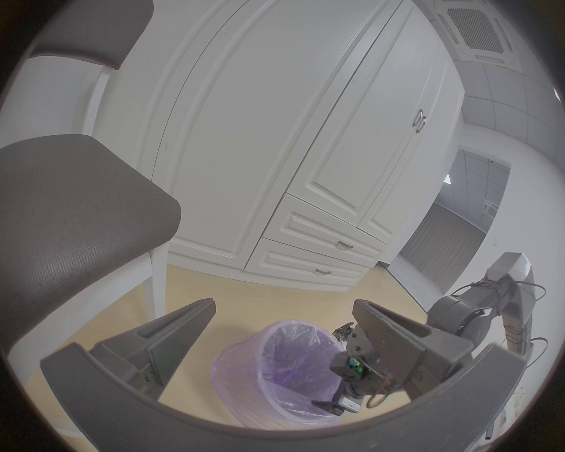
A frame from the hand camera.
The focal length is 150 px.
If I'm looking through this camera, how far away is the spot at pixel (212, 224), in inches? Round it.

The depth is 19 in.

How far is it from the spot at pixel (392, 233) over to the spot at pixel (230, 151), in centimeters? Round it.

Approximately 93 cm.

